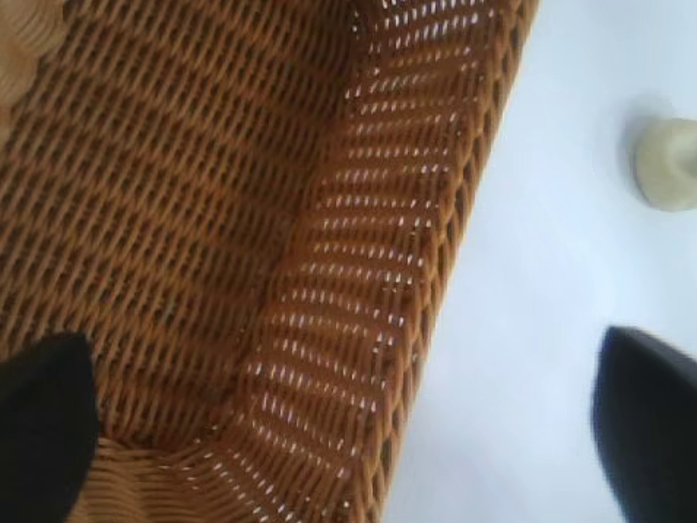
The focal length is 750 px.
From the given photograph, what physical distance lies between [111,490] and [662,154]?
35.2 cm

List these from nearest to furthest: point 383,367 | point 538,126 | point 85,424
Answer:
1. point 85,424
2. point 383,367
3. point 538,126

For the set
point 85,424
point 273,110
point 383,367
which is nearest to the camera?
point 85,424

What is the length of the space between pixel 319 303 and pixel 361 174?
56 millimetres

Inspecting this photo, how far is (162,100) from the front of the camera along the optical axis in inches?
11.61

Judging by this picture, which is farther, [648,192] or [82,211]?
[648,192]

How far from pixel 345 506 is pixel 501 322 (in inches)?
7.33

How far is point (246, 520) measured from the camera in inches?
10.39

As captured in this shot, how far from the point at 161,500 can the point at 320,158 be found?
153 mm

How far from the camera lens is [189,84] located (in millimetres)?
300

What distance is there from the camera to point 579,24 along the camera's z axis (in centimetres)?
43.8

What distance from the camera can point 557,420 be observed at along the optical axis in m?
0.434

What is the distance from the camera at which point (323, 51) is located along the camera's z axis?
1.077ft

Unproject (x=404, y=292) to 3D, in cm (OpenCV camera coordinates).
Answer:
(1.9, 1.1, 26.2)

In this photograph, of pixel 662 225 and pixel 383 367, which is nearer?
pixel 383 367

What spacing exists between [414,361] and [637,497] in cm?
14.9

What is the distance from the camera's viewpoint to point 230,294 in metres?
0.312

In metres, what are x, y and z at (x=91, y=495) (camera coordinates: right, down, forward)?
(-0.083, 0.075, 0.249)

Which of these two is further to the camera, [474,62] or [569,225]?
[569,225]

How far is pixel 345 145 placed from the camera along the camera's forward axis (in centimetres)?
32.5

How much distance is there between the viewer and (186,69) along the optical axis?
298mm

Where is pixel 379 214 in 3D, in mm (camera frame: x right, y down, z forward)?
(12, -18, 289)
